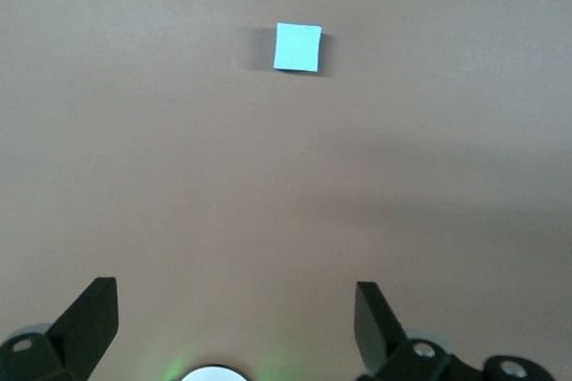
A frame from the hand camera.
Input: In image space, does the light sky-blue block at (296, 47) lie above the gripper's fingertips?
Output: yes
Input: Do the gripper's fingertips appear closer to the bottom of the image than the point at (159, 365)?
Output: no
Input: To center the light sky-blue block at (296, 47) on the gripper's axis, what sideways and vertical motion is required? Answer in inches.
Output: right by 2.2 in, up by 6.6 in
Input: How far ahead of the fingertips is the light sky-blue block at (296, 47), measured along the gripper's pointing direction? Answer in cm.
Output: 39.4 cm
